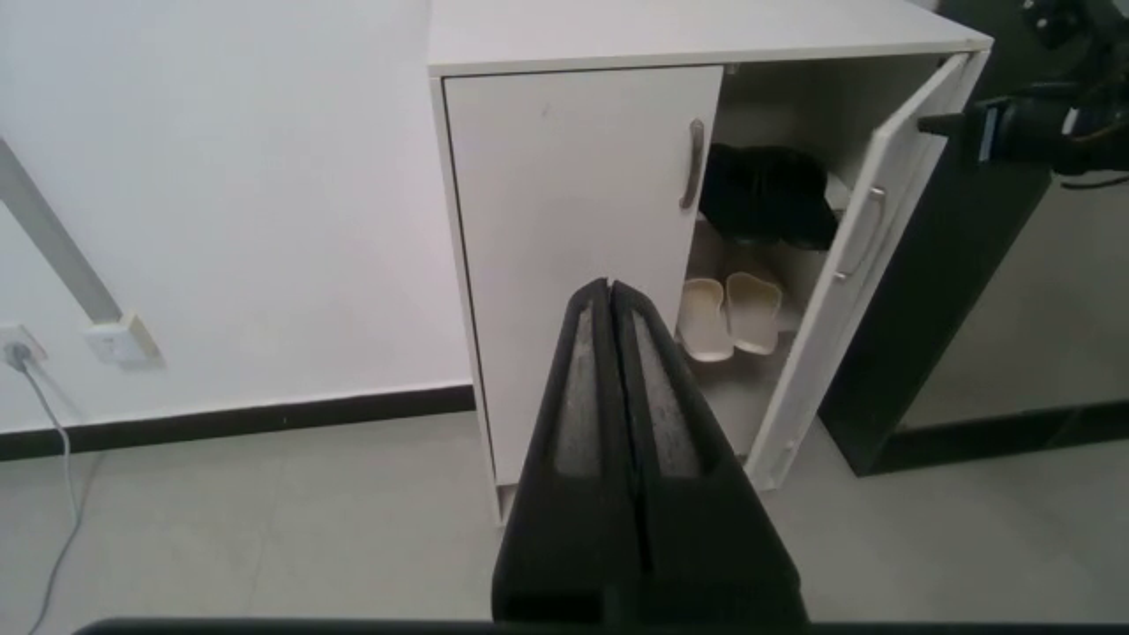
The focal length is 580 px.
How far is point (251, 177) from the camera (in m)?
0.727
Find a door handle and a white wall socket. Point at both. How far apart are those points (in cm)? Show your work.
Door handle: pixel (695, 124), depth ≈ 48.8 cm
White wall socket: pixel (119, 341), depth ≈ 83.3 cm
Gap in the image plane ≈ 78.0 cm
Depth gap = 83.3 − 48.8 = 34.5 cm
Straight-line distance = √(gap in the image plane² + depth gap²) = √(78.0² + 34.5²) = 85.3 cm
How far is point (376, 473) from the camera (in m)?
0.977
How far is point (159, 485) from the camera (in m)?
0.958
